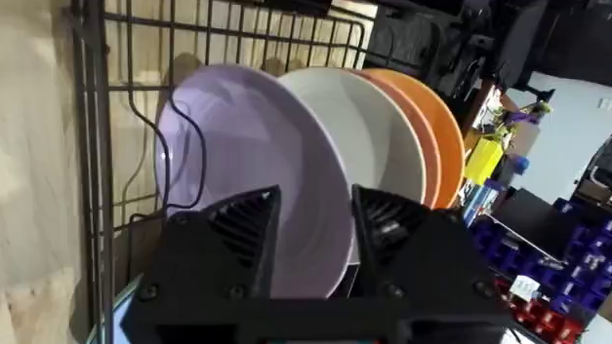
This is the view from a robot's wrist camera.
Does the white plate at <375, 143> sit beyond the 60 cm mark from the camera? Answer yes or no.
no
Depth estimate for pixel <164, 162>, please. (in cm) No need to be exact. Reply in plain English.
Pixel <164, 162> lies at roughly 29 cm from the camera.
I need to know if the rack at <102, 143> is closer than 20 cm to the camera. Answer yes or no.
yes
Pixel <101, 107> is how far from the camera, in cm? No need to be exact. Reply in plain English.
In this image, the depth of pixel <101, 107> is roughly 15 cm.
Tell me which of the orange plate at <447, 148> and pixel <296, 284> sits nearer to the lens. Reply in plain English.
The orange plate at <447, 148> and pixel <296, 284> differ in depth, and the closer of them is pixel <296, 284>.
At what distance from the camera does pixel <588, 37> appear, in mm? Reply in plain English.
Relative to the camera, pixel <588, 37> sits at a depth of 2651 mm.
